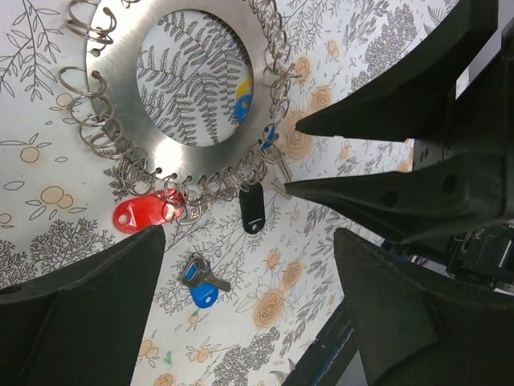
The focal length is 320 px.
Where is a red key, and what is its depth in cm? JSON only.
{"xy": [138, 213], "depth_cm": 20.6}
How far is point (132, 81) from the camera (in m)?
0.186
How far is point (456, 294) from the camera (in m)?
0.071
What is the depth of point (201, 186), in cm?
23.3
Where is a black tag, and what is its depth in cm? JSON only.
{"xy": [250, 200], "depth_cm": 26.3}
